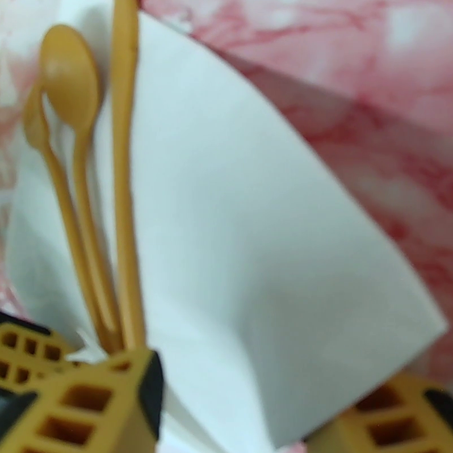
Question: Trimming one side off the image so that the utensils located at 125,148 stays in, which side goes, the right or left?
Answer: Right

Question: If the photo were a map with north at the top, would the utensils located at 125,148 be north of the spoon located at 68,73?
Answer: No

